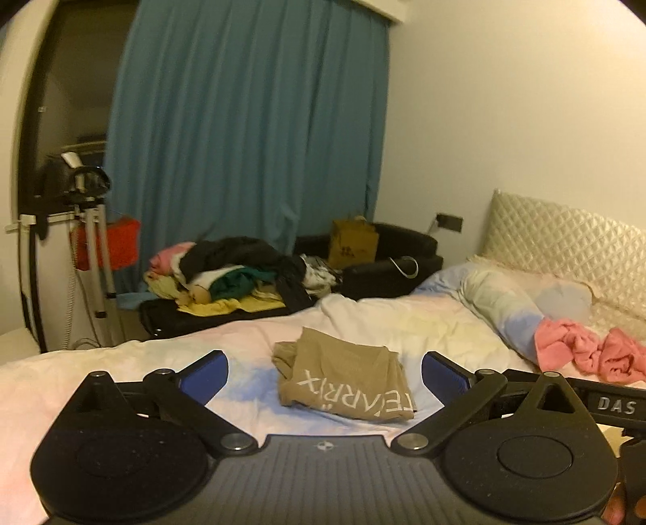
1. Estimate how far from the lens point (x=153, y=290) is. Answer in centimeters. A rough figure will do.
132 centimeters.
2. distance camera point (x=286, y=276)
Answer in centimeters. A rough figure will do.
144 centimeters.
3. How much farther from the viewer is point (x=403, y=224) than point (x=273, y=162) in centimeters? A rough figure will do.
37 centimeters.
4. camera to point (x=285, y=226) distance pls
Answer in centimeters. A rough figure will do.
173 centimeters.
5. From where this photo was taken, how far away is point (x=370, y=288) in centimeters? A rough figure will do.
141 centimeters.
